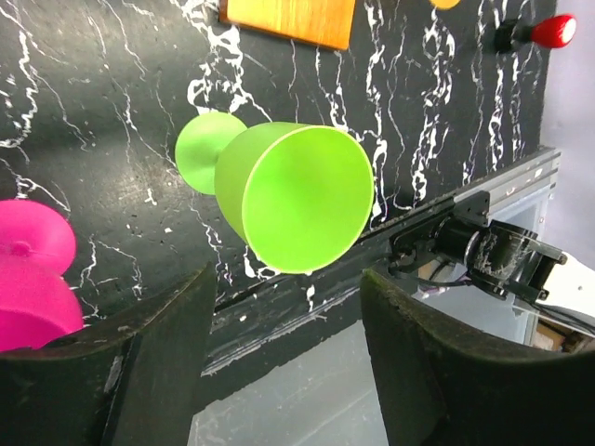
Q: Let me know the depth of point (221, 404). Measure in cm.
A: 43.1 cm
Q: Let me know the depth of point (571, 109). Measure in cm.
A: 57.2 cm
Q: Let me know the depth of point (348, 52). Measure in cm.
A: 36.3 cm
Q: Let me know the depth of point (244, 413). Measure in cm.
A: 45.5 cm
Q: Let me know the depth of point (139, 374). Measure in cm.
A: 7.4 cm
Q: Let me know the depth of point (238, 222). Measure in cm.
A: 18.5 cm
